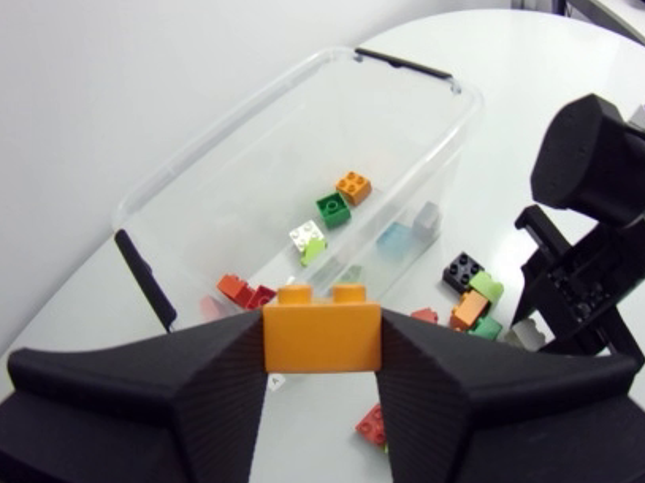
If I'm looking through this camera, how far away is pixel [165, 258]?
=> Roughly 289 mm from the viewpoint.
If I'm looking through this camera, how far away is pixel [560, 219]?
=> Roughly 358 mm from the viewpoint.
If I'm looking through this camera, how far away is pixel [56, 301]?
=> Roughly 471 mm from the viewpoint.
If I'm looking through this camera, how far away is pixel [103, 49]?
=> Roughly 376 mm from the viewpoint.
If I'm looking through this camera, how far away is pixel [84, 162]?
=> Roughly 442 mm from the viewpoint.
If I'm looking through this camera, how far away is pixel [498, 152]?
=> Roughly 433 mm from the viewpoint.
